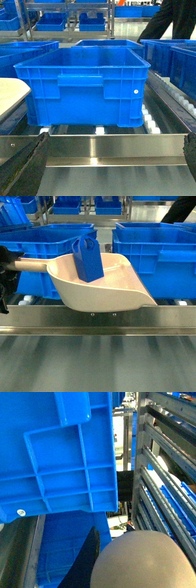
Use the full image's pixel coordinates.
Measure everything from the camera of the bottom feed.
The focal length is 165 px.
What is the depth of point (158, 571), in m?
0.066
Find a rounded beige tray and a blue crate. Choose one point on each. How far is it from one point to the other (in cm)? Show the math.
Rounded beige tray: at (144, 561), depth ≈ 7.0 cm
Blue crate: at (42, 453), depth ≈ 16.2 cm
Difference in the image plane ≈ 10.0 cm
Depth difference = 16.2 - 7.0 = 9.2 cm
Distance = √(difference in the image plane² + depth difference²) = √(10.0² + 9.2²) = 13.6 cm
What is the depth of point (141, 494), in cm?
123.5
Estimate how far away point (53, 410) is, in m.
0.142
